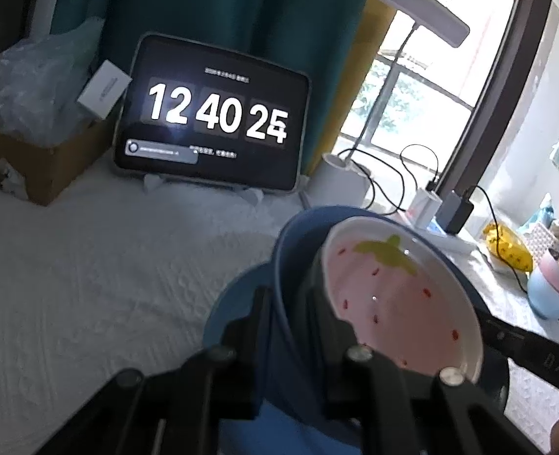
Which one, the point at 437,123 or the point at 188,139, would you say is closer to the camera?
the point at 188,139

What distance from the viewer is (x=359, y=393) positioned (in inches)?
2.70

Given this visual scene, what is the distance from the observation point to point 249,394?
0.225ft

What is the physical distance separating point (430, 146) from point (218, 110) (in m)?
2.223

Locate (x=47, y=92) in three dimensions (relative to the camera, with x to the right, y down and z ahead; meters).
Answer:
(-0.215, -0.122, 0.193)

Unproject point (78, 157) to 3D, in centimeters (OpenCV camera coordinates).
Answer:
(-22.0, -7.4, 26.7)

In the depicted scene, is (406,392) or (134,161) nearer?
(406,392)

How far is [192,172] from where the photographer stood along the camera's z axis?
0.353 meters

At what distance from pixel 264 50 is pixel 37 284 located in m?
0.395

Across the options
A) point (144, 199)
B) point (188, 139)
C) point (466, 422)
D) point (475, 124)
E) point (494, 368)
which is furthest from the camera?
point (475, 124)

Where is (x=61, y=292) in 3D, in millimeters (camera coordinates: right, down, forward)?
(-166, 51, 181)

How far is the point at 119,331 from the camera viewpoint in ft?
0.594

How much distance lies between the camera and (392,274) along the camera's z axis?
0.198 meters

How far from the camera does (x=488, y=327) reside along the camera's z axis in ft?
0.490

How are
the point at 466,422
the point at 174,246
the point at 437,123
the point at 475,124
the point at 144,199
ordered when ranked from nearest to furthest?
the point at 466,422, the point at 174,246, the point at 144,199, the point at 475,124, the point at 437,123

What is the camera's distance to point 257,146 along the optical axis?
38.5cm

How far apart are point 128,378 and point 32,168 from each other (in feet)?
0.859

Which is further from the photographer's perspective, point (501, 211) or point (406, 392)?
point (501, 211)

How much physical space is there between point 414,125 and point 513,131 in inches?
34.90

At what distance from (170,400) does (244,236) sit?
10.24 inches

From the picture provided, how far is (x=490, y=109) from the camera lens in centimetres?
50.4

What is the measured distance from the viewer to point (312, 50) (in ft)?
1.206

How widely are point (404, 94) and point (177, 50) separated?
77.82 inches
